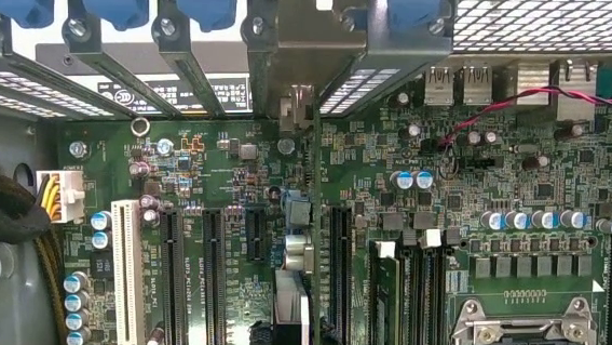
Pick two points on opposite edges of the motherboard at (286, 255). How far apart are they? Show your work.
Actual size: about 27.3 cm
Opposite edges: (64, 243), (609, 274)
Size in the image = sqrt((609 - 64)^2 + (274 - 243)^2) = 546 px
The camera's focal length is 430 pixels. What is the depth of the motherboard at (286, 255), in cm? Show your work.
Depth = focal length * actual size / size in the image = 430 * 27.3 / 546 = 21.5 cm
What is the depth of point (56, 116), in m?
0.185
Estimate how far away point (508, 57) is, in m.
0.173
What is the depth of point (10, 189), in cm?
16.2
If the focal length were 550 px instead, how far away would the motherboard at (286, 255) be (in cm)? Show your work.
Depth = focal length * actual size / size in the image = 550 * 27.3 / 546 = 27.5 cm
